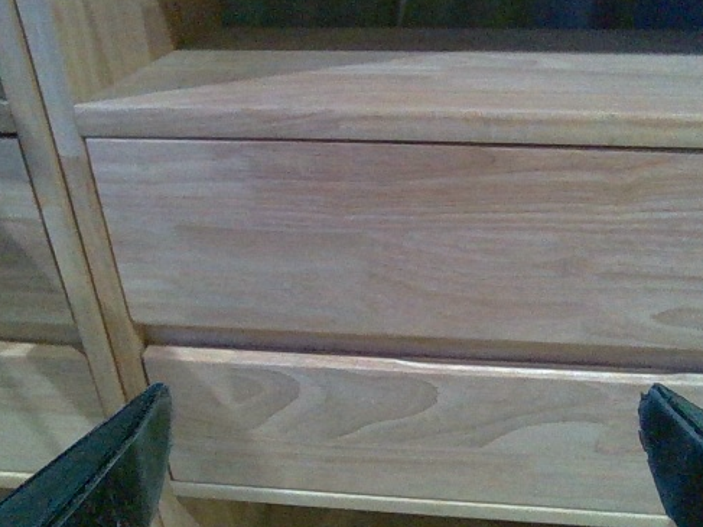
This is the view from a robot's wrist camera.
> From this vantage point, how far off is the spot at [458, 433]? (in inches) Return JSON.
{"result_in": 17.1}
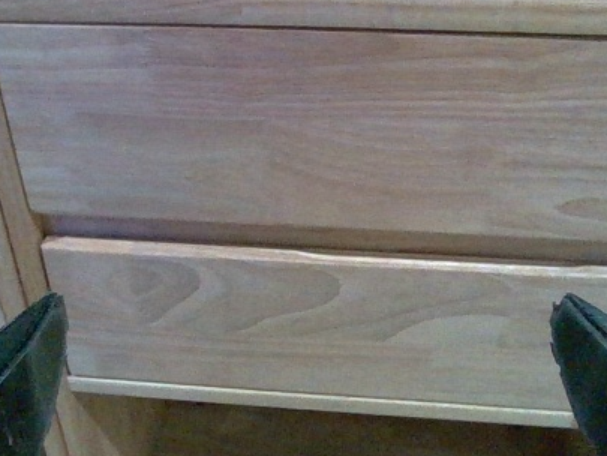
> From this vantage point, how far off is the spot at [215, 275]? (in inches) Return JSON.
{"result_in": 17.2}
